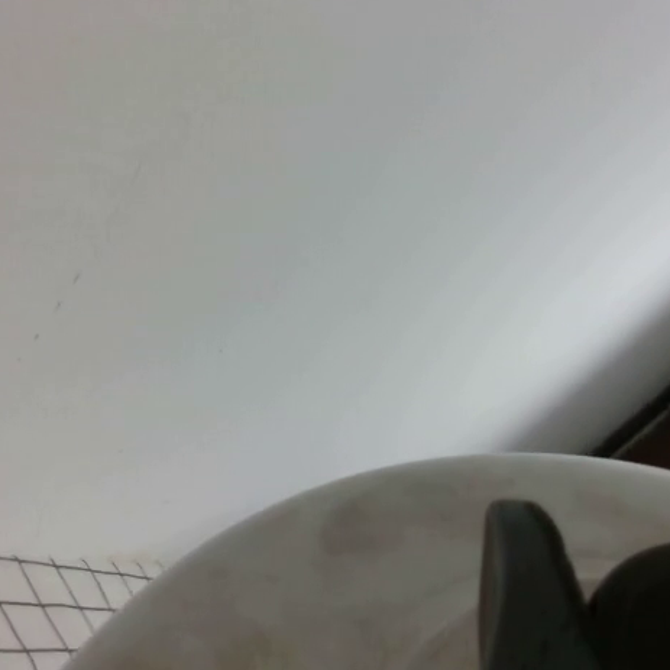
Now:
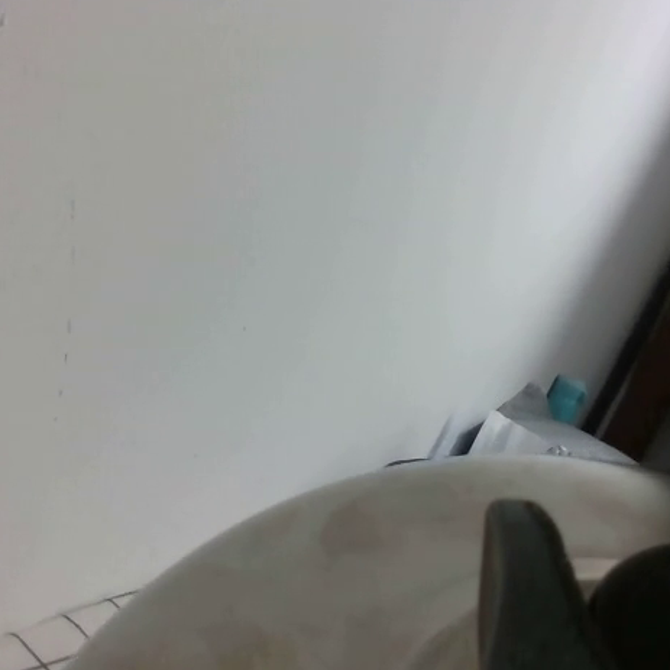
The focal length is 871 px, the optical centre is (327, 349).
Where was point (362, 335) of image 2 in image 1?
[319, 403]
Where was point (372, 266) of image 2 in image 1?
[356, 345]
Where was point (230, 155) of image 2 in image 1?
[291, 190]
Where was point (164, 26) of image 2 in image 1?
[293, 52]
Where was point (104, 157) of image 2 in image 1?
[188, 141]
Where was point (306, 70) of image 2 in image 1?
[386, 145]
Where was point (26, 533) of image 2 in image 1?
out of view
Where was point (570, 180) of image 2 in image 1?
[548, 344]
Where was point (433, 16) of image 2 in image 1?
[507, 150]
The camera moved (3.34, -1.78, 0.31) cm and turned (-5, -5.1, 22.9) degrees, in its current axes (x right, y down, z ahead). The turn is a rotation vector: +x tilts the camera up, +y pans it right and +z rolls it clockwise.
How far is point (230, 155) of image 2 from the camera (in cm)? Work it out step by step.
In image 1: (291, 190)
Lens distortion: small
Without the rotation = (291, 190) rotated by (5, 5.1, -22.9) degrees = (291, 124)
Parallax in x = 291 - 230 = 61 px
Pixels from centre = 291 - 327 = -36 px
Depth = (focal length × move right - pixels from centre × move ahead) / parallax = (871 × 3.34 - (-36) × 0.31) / 61 = (2909.14 - (-11.16)) / 61 = 2920.3 / 61 = 47.9 cm
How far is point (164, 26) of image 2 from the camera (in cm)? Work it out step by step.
In image 1: (293, 52)
Lens distortion: small
Without the rotation = (293, 52) rotated by (5, 5.1, -22.9) degrees = (237, -9)
Parallax in x = 237 - 164 = 73 px
Pixels from centre = 237 - 327 = -90 px
Depth = (focal length × move right - pixels from centre × move ahead) / parallax = (871 × 3.34 - (-90) × 0.31) / 73 = (2909.14 - (-27.9)) / 73 = 2937.04 / 73 = 40.2 cm
